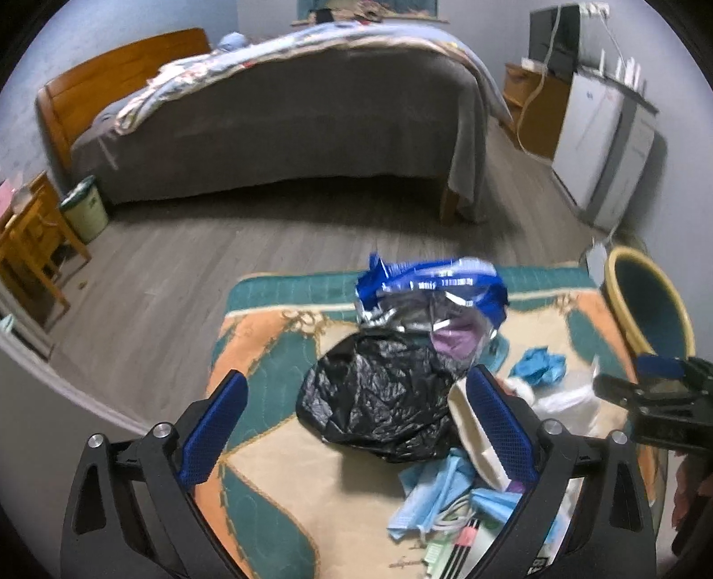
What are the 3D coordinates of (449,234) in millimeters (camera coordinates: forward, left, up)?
(734, -261, 156)

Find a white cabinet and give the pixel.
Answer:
(604,146)

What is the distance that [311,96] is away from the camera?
55.7 cm

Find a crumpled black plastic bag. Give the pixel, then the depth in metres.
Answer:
(380, 397), 0.198 metres

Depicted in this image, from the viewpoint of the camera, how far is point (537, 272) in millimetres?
310

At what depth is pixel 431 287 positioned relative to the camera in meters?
0.248

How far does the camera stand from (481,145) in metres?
0.553

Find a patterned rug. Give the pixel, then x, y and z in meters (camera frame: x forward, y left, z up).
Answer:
(268, 451), at (0.208, 0.080, -0.145)

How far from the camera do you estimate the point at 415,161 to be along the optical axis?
0.622 meters

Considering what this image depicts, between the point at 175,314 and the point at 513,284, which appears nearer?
the point at 513,284

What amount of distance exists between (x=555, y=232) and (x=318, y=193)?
825 millimetres

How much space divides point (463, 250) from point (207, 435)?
2.360ft

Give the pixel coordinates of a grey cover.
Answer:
(286, 128)

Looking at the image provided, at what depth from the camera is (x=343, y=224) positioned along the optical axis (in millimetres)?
770

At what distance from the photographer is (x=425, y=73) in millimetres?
463

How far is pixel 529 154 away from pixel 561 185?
0.400m

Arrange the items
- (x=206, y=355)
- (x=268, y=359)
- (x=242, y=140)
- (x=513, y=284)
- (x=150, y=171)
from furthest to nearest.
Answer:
(x=150, y=171)
(x=242, y=140)
(x=206, y=355)
(x=513, y=284)
(x=268, y=359)

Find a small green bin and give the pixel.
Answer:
(84, 209)

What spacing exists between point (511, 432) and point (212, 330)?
2.059 feet

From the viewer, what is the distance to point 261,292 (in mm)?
314

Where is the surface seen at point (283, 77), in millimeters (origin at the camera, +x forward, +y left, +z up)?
(533, 186, 541)

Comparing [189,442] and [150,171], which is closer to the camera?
[189,442]
